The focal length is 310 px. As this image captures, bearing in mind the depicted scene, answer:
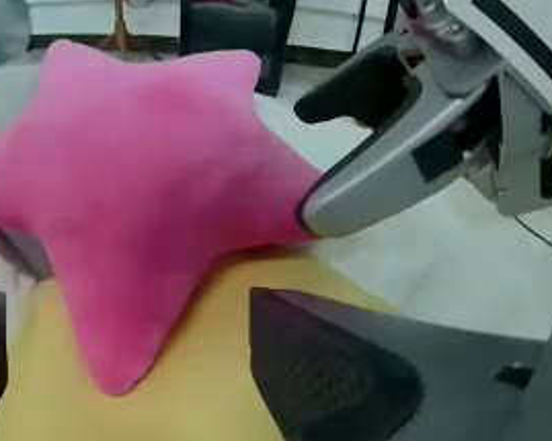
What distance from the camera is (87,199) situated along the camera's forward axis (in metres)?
0.17

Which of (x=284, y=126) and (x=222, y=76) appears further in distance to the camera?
(x=284, y=126)

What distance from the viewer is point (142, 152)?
0.18m

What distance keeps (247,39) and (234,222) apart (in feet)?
3.45

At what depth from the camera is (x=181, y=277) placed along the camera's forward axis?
214 mm

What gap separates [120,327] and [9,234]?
0.537 feet

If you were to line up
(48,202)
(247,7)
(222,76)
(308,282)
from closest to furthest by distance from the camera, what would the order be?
(48,202) → (222,76) → (308,282) → (247,7)

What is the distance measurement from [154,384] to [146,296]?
7.5cm

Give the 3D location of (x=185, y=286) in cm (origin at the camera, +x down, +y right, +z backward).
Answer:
(4.8, -6.0, -22.0)

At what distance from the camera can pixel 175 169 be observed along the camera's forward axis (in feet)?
0.62

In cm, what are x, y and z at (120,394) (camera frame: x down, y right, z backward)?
(13.5, -10.0, -20.7)

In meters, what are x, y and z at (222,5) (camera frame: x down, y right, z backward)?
(-0.760, -0.136, -0.953)

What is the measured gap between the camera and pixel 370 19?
1510mm

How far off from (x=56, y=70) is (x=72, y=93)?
5.6cm

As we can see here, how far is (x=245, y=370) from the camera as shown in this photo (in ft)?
0.80

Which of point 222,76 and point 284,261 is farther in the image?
point 284,261

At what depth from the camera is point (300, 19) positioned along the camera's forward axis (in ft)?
4.84

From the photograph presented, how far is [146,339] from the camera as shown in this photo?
20.3cm

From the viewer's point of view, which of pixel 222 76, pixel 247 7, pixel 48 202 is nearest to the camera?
pixel 48 202

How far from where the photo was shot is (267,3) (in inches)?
38.40

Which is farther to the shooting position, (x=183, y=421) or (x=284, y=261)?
(x=284, y=261)

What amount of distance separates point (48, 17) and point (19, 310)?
6.474 ft

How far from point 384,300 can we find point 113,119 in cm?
28.6
